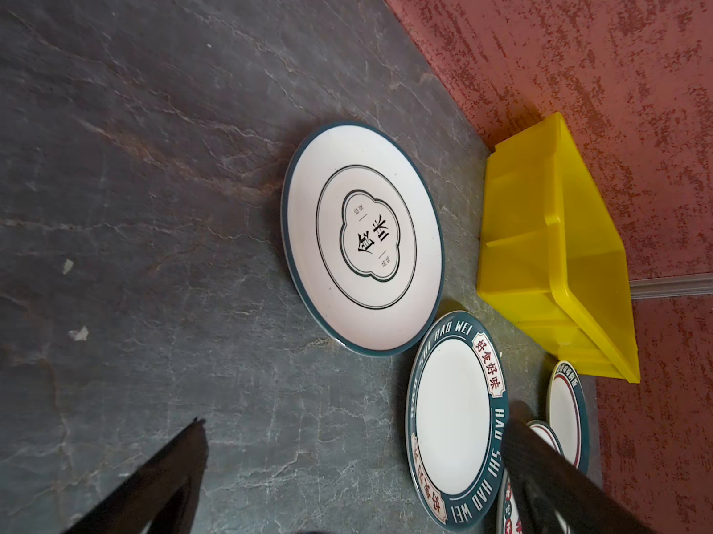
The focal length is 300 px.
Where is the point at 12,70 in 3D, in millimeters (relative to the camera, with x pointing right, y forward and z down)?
(-155, 133, -83)

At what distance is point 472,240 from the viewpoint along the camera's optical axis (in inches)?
15.35

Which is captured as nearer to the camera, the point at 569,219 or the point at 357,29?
the point at 357,29

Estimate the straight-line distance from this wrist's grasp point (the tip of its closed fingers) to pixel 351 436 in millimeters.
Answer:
145

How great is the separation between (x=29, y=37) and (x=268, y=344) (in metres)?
0.184

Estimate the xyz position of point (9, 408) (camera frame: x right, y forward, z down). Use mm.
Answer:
(-138, 119, 53)

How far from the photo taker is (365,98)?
0.966 ft

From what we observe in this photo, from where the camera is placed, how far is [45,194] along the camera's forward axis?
134mm

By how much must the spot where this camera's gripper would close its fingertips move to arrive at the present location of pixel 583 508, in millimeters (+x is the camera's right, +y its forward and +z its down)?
(48, -32, -2)

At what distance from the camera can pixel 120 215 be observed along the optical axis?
5.95 inches

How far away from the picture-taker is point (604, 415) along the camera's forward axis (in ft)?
2.296

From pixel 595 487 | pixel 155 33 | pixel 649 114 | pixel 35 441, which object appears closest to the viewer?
pixel 595 487

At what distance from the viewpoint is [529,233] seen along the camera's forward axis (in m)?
0.344

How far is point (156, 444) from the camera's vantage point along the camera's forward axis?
148 mm

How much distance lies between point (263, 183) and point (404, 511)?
0.266 meters

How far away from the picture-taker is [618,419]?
680mm

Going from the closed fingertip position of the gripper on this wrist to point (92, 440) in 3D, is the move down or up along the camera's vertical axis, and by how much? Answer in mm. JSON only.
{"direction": "down", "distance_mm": 23}

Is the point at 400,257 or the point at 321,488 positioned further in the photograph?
the point at 400,257

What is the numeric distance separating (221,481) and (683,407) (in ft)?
2.902

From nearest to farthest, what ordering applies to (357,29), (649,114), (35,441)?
(35,441)
(357,29)
(649,114)

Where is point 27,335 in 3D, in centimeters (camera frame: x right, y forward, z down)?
(-13.8, 12.4, 2.7)

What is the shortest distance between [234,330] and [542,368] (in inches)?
19.57

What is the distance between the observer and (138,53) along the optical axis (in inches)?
6.58

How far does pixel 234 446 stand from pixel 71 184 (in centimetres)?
15.1

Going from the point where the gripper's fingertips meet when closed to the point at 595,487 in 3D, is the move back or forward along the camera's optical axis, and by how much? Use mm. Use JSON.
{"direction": "back", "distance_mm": 28}

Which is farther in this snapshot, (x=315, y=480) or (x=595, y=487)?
(x=315, y=480)

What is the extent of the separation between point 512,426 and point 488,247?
0.329 metres
